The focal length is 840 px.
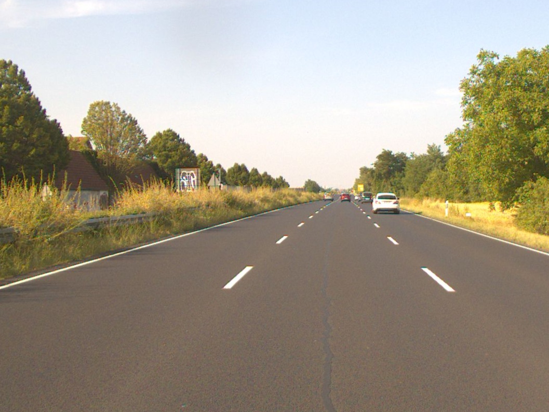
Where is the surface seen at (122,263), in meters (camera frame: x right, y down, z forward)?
(-3.14, 1.13, 17.76)

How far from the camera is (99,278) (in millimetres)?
14817

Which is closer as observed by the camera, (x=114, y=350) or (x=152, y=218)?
(x=114, y=350)

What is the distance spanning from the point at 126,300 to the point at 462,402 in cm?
681

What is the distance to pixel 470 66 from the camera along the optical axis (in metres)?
42.1

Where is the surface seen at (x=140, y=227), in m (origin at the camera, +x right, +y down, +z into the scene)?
(-4.62, 0.72, 29.70)

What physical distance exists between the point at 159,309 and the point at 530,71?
114ft

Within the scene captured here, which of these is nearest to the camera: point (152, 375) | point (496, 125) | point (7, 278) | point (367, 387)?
point (367, 387)

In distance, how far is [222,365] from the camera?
738cm

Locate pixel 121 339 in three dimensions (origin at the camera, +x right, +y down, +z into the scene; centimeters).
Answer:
(-155, 130, 879)

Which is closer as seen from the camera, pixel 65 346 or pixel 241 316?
pixel 65 346

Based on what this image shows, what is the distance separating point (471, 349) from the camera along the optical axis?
7.93 m

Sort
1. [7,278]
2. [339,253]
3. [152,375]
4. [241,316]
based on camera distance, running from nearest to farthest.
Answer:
1. [152,375]
2. [241,316]
3. [7,278]
4. [339,253]

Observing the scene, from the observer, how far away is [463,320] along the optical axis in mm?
9748

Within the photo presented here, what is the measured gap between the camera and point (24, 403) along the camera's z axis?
6141 mm

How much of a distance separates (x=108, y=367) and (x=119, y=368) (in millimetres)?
114

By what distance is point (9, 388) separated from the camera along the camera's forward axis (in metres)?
6.64

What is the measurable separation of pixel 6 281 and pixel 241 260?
17.7 ft

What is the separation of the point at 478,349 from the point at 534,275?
7634 millimetres

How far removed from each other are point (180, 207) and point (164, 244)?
10226 mm

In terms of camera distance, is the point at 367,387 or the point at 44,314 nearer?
the point at 367,387

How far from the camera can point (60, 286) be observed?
1392 centimetres

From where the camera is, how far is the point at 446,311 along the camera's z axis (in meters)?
10.6
